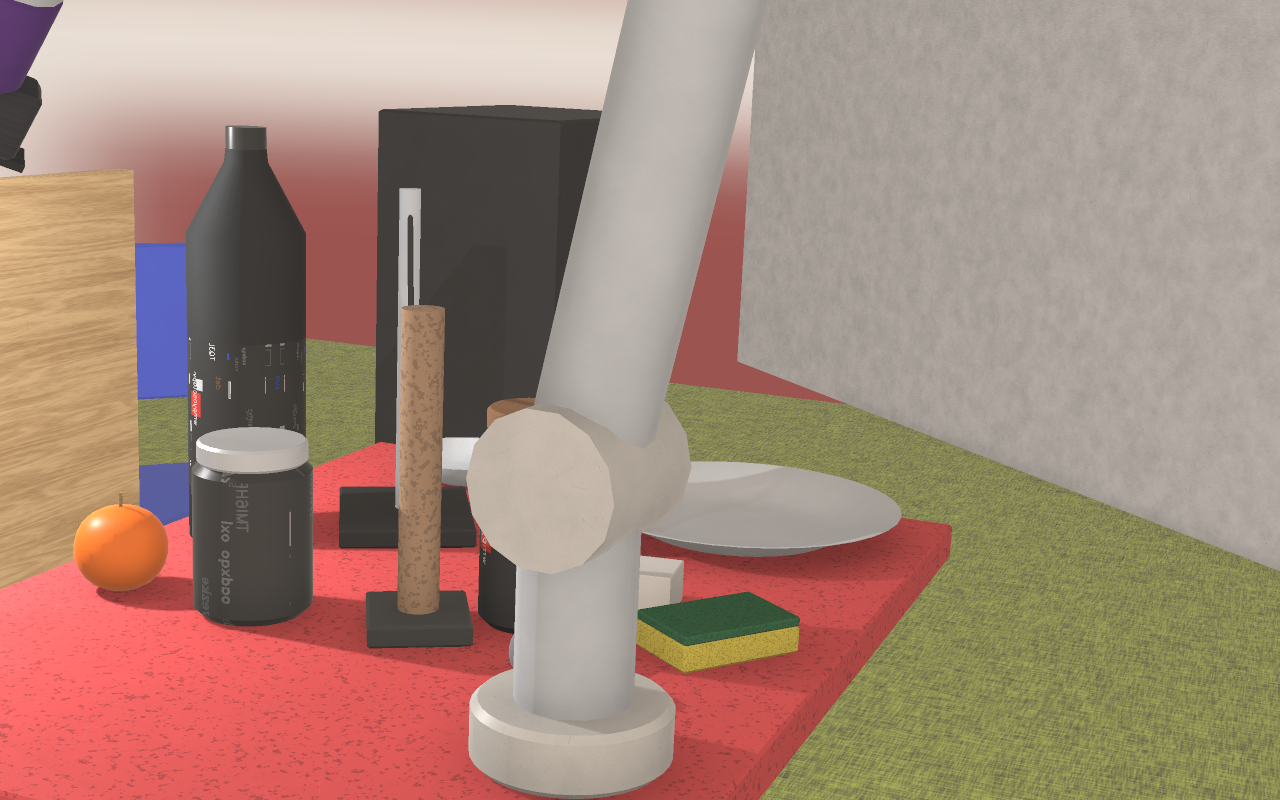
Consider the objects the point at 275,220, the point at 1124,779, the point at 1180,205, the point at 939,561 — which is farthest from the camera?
the point at 1180,205

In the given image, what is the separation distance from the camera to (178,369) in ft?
9.532

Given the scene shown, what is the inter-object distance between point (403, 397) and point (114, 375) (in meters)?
0.725

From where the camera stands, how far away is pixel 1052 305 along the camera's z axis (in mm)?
4920

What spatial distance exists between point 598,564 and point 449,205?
76.56 inches

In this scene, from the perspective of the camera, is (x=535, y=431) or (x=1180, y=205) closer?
(x=535, y=431)

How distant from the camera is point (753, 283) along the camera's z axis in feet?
21.403

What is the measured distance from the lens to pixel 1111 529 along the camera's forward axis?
449.5 cm

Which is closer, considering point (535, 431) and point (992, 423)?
point (535, 431)

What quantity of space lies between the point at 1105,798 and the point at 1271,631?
1.094 metres

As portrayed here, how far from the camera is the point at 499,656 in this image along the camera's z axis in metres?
1.060

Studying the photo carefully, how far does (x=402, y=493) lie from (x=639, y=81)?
0.382 meters

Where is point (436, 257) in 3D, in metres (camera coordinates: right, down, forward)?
(-0.337, -0.236, 2.768)

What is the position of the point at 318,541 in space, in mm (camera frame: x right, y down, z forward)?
(-247, 108, 1282)

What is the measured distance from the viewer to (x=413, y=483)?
3.504ft

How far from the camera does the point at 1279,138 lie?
13.508 ft

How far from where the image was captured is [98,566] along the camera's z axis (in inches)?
44.22
